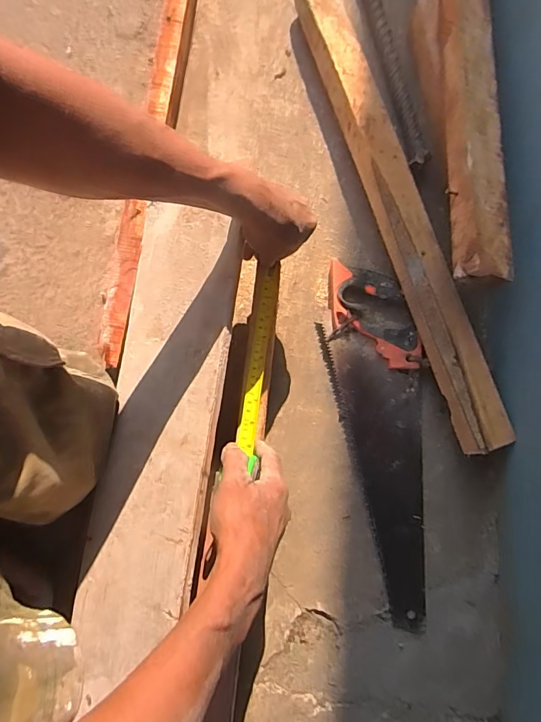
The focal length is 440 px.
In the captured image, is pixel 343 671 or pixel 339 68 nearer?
pixel 343 671

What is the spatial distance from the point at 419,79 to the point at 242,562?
656mm

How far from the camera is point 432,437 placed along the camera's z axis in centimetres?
56.4

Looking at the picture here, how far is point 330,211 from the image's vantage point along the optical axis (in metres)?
0.62

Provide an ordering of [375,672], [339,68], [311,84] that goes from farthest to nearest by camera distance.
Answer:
[311,84] → [339,68] → [375,672]

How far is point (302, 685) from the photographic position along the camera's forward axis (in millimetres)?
521

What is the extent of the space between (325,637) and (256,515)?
10.04 inches

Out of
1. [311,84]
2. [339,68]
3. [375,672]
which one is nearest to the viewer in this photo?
[375,672]

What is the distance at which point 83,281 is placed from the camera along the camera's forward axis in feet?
1.94

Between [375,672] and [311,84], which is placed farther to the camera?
[311,84]

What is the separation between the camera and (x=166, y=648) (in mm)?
297

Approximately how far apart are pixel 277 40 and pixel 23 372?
0.60 meters

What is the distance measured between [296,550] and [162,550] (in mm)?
188

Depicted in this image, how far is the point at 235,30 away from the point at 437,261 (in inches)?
18.52

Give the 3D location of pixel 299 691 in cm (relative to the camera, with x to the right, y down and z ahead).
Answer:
(3.3, 38.0, 52.0)

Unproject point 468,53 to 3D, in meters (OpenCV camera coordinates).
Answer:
(0.238, -0.371, 0.534)

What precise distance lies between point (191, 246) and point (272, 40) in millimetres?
403

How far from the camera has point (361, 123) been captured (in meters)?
0.58

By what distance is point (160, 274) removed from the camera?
1.675 feet

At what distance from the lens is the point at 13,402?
1.193ft

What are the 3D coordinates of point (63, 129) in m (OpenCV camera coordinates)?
(-0.140, -0.156, 0.291)

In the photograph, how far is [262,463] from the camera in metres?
0.44

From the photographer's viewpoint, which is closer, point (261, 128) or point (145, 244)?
point (145, 244)
